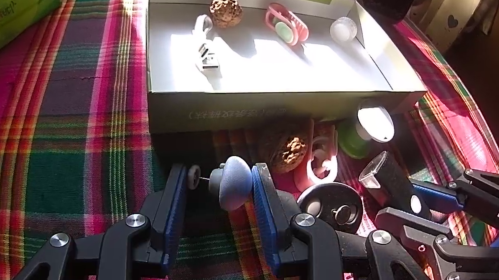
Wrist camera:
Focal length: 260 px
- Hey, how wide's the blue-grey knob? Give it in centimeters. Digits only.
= 2.0
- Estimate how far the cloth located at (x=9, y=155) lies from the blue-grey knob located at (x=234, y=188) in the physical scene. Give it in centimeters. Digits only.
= 13.4
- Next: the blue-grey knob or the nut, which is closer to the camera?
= blue-grey knob
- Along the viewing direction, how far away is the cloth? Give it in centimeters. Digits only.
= 11.6
